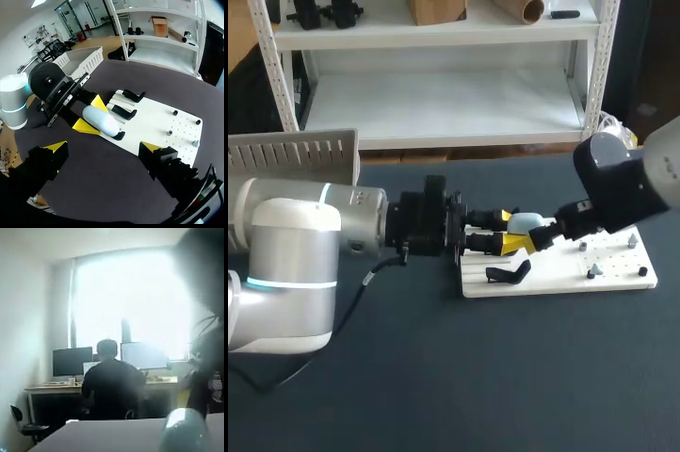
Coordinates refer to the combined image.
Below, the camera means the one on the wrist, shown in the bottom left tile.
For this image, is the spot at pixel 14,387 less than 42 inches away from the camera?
No
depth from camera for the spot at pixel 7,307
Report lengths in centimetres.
224.6 centimetres
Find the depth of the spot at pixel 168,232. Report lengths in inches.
96.1 inches
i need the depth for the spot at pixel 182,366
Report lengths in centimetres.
226.0 centimetres
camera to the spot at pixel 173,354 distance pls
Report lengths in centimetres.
262.3 centimetres
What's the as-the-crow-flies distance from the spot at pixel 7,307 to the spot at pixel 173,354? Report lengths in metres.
2.045 metres
